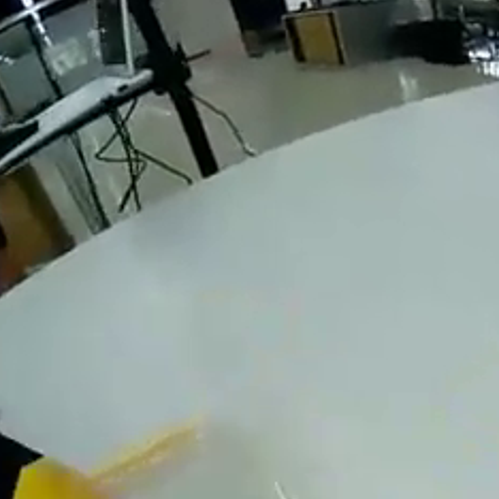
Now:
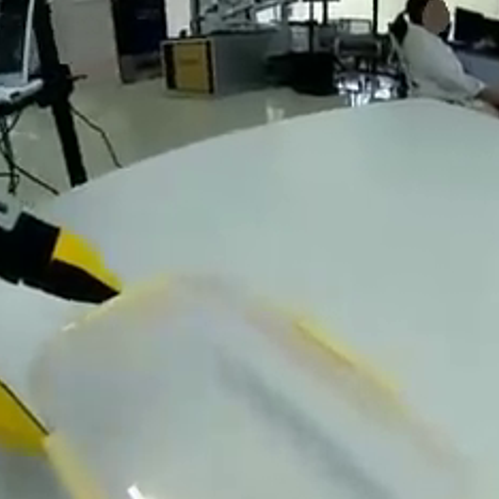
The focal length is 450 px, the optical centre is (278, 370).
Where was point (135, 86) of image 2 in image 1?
[263, 59]
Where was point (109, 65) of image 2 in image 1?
[233, 40]
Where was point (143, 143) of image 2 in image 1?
[276, 121]
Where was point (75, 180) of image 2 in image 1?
[204, 167]
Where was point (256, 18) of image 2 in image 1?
out of view
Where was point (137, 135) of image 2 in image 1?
[269, 111]
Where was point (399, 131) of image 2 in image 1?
out of view
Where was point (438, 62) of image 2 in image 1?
out of view
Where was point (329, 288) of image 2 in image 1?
[469, 326]
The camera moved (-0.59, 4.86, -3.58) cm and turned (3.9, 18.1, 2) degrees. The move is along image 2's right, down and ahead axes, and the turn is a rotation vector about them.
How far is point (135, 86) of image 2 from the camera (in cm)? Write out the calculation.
Same point in image 1: (263, 59)
Lens distortion: too large to triangulate
Estimated depth ≈ 483.4 cm
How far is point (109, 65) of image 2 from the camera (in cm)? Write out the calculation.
Same point in image 1: (233, 40)
Lens distortion: too large to triangulate
Estimated depth ≈ 444.7 cm
